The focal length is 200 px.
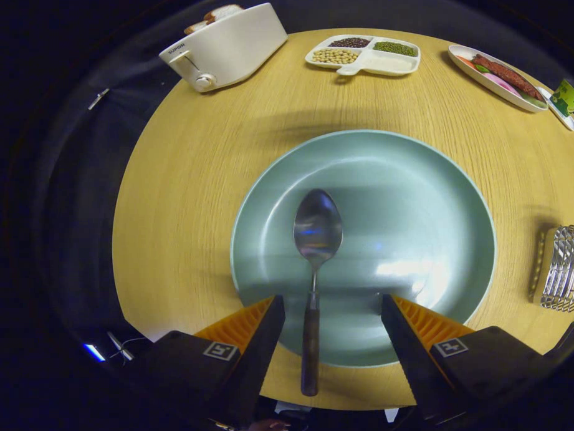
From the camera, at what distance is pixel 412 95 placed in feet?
0.526

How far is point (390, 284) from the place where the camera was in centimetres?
13.2

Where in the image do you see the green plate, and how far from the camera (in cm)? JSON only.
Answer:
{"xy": [428, 194], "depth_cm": 13.3}

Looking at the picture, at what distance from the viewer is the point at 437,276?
0.389 ft

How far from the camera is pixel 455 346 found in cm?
4.4

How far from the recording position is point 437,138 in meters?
0.143

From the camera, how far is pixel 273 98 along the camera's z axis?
0.222 meters

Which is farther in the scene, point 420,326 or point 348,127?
point 348,127

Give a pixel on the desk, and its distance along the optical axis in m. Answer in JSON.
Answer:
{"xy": [191, 194], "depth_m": 0.228}

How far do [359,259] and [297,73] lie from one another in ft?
0.932

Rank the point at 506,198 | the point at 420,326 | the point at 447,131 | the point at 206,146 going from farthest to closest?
the point at 206,146 > the point at 447,131 > the point at 506,198 > the point at 420,326

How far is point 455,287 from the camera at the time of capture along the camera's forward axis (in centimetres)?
10.9

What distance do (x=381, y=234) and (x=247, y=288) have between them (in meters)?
0.117

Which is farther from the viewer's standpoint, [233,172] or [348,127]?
[233,172]

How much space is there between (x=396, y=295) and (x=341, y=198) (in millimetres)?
100

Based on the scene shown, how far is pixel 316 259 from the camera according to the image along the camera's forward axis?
0.503 feet

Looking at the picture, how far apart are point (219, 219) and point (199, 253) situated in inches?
1.89

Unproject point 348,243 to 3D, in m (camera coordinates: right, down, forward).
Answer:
(0.047, 0.025, 0.151)

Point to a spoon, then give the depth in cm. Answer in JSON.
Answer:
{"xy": [316, 263], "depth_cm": 15.3}

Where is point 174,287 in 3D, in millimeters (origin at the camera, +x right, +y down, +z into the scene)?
(-147, 98, 213)
